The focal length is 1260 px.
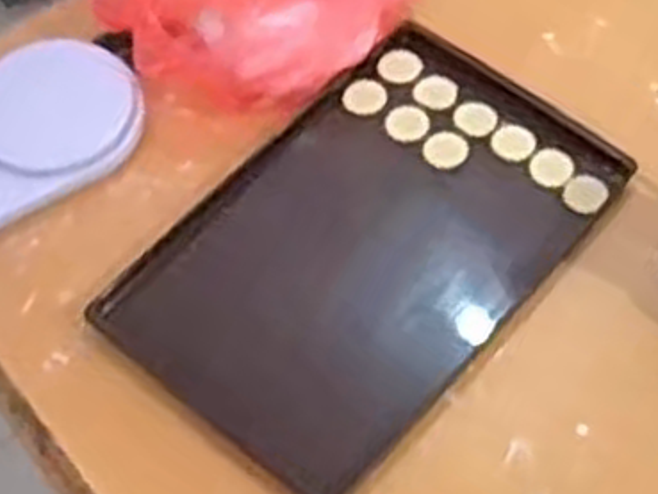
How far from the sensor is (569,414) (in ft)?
2.902

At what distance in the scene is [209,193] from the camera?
998mm

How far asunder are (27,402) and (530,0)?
0.576m

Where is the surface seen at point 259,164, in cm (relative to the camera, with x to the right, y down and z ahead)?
(-5.4, -6.6, 100.6)

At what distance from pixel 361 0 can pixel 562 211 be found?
0.236 m

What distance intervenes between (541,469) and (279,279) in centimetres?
24.3

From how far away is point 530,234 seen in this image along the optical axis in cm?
96.4

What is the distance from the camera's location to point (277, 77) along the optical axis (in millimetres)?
1005

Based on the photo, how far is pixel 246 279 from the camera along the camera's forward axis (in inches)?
37.81

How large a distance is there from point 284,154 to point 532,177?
0.653 feet

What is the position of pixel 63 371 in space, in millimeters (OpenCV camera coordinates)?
(-188, 88, 926)

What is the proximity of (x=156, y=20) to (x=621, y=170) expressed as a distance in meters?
0.390

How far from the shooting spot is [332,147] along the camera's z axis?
1.019m

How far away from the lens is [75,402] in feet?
2.994

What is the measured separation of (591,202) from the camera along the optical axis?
3.175 feet

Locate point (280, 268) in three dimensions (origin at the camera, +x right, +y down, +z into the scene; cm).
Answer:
(-3.5, 1.6, 96.1)

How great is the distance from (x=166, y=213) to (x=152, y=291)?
0.069m

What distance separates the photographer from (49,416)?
35.63 inches
